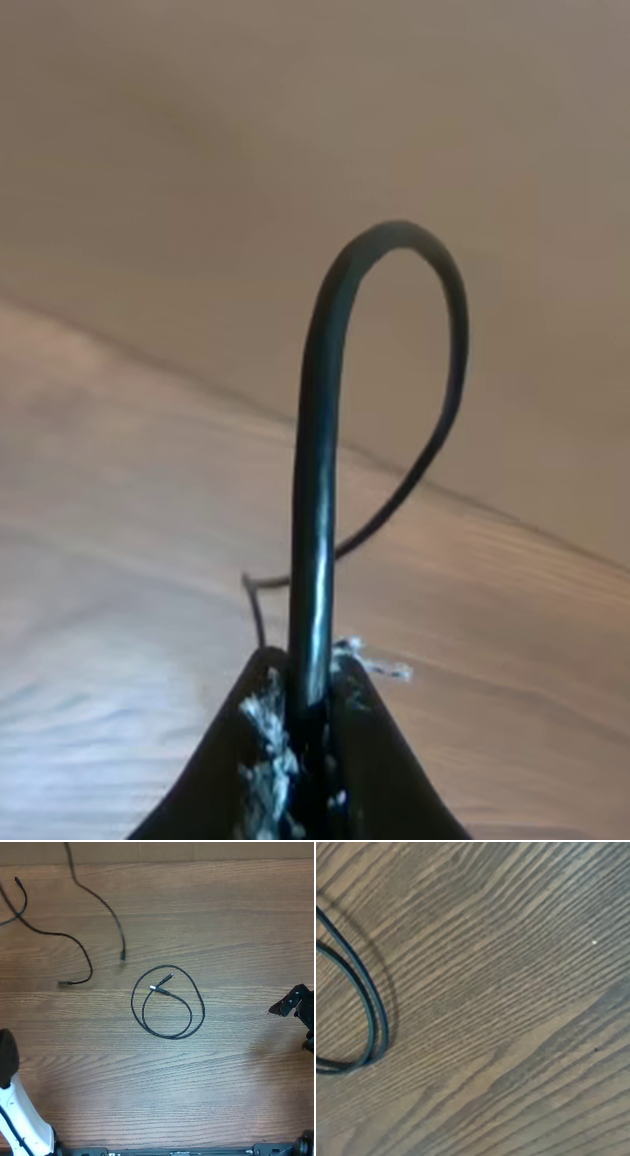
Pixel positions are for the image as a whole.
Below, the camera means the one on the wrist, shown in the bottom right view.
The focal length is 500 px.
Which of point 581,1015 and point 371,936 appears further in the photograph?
point 371,936

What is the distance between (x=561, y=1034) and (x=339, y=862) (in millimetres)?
146

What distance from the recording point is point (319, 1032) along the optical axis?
363 mm

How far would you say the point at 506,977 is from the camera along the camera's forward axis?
251mm

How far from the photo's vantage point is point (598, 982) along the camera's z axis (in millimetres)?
223

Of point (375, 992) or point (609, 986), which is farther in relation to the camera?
point (375, 992)

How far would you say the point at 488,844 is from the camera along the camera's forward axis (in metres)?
0.215

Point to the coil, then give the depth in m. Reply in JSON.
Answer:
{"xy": [373, 1015], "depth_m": 0.321}

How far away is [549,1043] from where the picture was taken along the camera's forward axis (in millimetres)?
260

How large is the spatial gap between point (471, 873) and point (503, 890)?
0.017m

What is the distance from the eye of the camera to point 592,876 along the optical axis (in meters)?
0.198

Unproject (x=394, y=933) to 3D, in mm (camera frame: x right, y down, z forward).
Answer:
(-41, -36, 274)

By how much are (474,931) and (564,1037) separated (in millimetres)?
70

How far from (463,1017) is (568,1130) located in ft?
0.294

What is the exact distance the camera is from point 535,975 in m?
0.241

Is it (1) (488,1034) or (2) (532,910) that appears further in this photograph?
(1) (488,1034)

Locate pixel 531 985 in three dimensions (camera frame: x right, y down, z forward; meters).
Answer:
(0.029, -0.007, 0.245)

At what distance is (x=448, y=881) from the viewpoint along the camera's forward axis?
23.7 cm
